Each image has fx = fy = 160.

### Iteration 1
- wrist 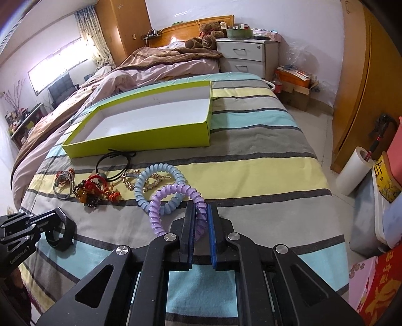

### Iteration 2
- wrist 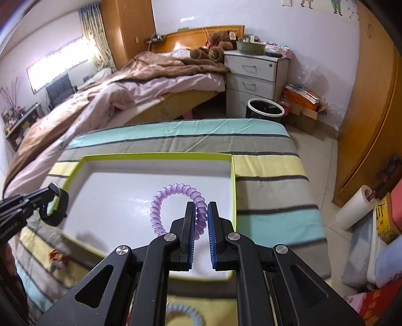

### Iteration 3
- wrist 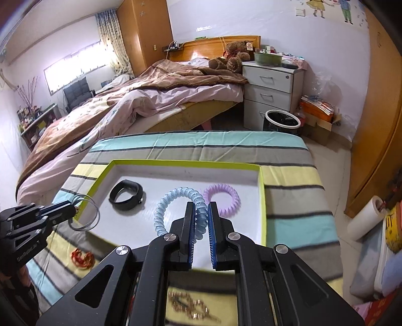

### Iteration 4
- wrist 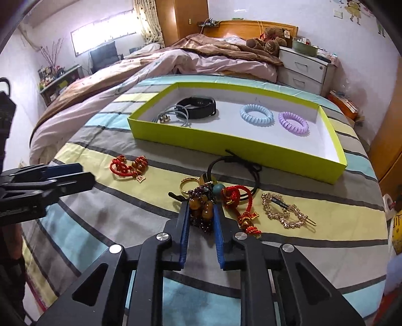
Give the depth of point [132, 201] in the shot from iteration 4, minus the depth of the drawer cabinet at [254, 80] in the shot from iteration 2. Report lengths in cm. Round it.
-75
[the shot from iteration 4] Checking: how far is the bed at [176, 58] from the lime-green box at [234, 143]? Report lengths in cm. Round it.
69
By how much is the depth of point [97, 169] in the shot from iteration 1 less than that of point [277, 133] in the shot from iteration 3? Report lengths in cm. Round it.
13
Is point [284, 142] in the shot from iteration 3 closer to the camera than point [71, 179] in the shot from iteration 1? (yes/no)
No
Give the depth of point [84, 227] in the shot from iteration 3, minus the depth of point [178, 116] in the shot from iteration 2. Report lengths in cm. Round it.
-76
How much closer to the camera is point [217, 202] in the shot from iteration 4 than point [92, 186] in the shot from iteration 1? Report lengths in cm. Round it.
2
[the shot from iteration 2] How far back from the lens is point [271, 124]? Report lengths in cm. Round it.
29
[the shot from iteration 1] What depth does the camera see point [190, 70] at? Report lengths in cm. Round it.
91
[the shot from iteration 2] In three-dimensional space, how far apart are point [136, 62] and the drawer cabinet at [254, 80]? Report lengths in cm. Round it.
155
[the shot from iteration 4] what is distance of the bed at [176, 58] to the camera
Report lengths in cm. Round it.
60
